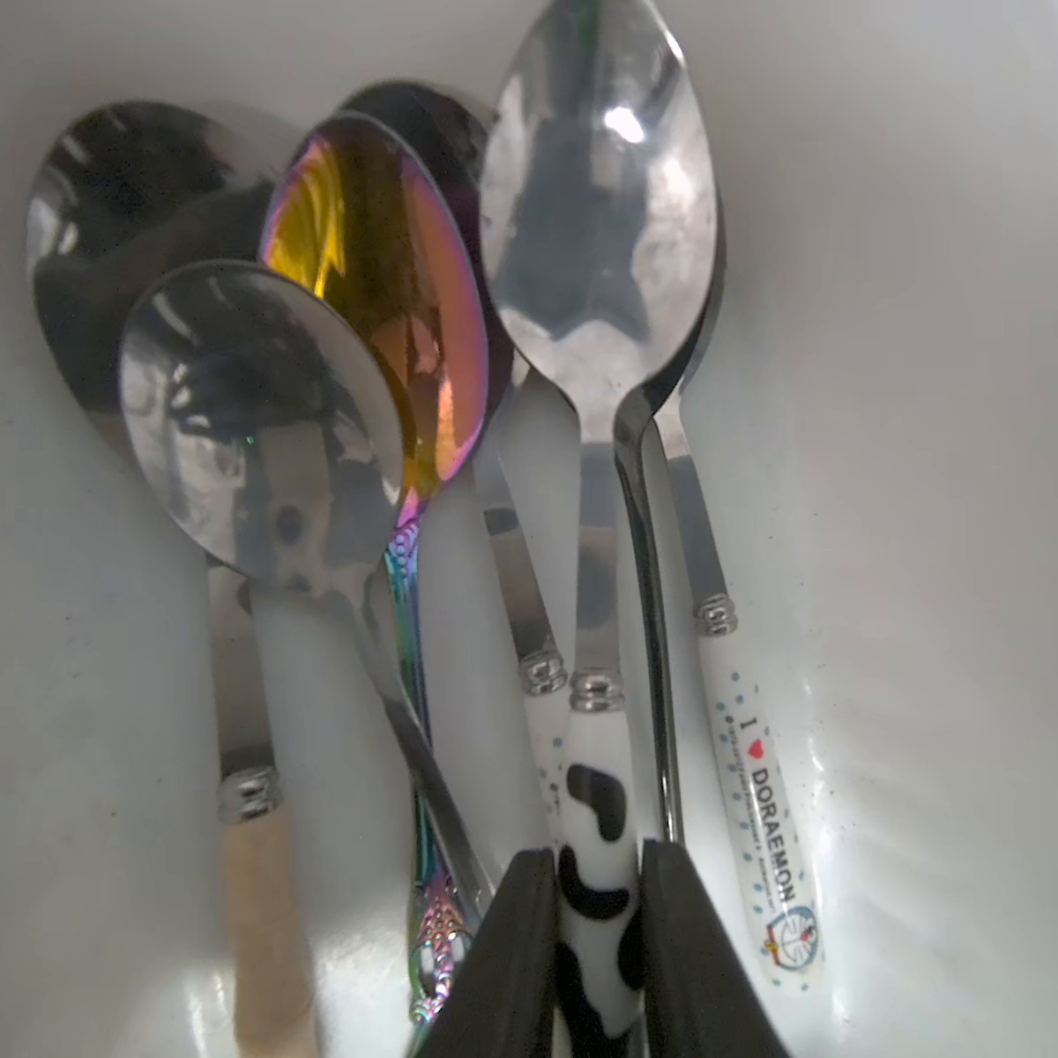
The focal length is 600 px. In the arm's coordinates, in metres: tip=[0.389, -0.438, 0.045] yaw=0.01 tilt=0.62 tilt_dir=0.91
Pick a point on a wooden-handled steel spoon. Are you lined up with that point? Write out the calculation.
Wooden-handled steel spoon: at (265, 868)
Going straight down, the gripper lands at: (538, 803)
Gap right in the image: about -0.048 m
Gap up in the image: about -0.002 m
Image right, in the arm's axes = (cos(yaw), sin(yaw)) = (cos(0.01), sin(0.01)) = (1.000, 0.010)
Image up, in the arm's axes = (-sin(yaw), cos(yaw)) = (-0.010, 1.000)
Move = gap right * image right + gap up * image up = -0.048 * (1.000, 0.010) + (-0.002) * (-0.010, 1.000) = (-0.048, -0.002) m
New position = tip + move = (0.389, -0.438) + (-0.048, -0.002) = (0.341, -0.440) m
Length of the move = sqrt((-0.048)^2 + (-0.002)^2) = 0.048 m
Lined up (within 0.02 m)? 0.048 >= 0.02, so no
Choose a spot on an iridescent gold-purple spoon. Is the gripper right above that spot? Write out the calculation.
Iridescent gold-purple spoon: at (376, 293)
Going straight down, the gripper lands at: (538, 803)
Gap right in the image: about -0.031 m
Gap up in the image: about 0.086 m
Image right, in the arm's axes = (cos(yaw), sin(yaw)) = (cos(0.01), sin(0.01)) = (1.000, 0.010)
Image up, in the arm's axes = (-sin(yaw), cos(yaw)) = (-0.010, 1.000)
Move = gap right * image right + gap up * image up = -0.031 * (1.000, 0.010) + 0.086 * (-0.010, 1.000) = (-0.032, 0.086) m
New position = tip + move = (0.389, -0.438) + (-0.032, 0.086) = (0.357, -0.352) m
Length of the move = sqrt((-0.032)^2 + 0.086^2) = 0.092 m
Lined up (within 0.02 m)? 0.092 >= 0.02, so no
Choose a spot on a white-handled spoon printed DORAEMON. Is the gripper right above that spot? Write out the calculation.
White-handled spoon printed DORAEMON: at (758, 807)
Going straight down, the gripper lands at: (538, 803)
Gap right in the image: about 0.050 m
Gap up in the image: about -0.007 m
Image right, in the arm's axes = (cos(yaw), sin(yaw)) = (cos(0.01), sin(0.01)) = (1.000, 0.010)
Image up, in the arm's axes = (-sin(yaw), cos(yaw)) = (-0.010, 1.000)
Move = gap right * image right + gap up * image up = 0.050 * (1.000, 0.010) + (-0.007) * (-0.010, 1.000) = (0.050, -0.007) m
New position = tip + move = (0.389, -0.438) + (0.050, -0.007) = (0.439, -0.445) m
Length of the move = sqrt(0.050^2 + (-0.007)^2) = 0.050 m
Lined up (within 0.02 m)? 0.050 >= 0.02, so no
